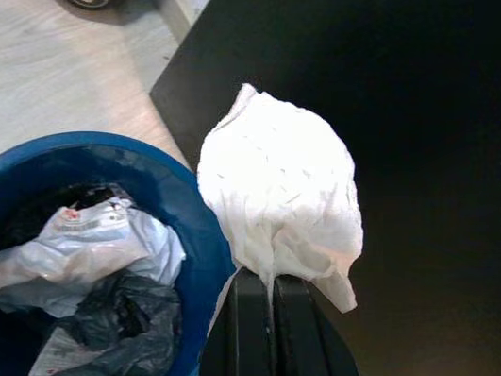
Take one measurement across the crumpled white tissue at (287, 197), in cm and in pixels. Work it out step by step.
True span: about 5.0 cm
Edges: (199, 189), (358, 204)
Span in the image = sqrt((358 - 199)^2 + (204 - 189)^2) = 160 px
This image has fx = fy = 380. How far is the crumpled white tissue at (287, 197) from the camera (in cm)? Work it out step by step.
Depth = focal length * true span / span in the image = 380 * 5.0 / 160 = 11.9 cm
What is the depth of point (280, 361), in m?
0.08
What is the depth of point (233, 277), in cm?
10.3
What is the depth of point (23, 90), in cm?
61.4
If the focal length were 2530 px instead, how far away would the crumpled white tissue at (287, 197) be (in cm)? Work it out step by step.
Depth = focal length * true span / span in the image = 2530 * 5.0 / 160 = 79.1 cm
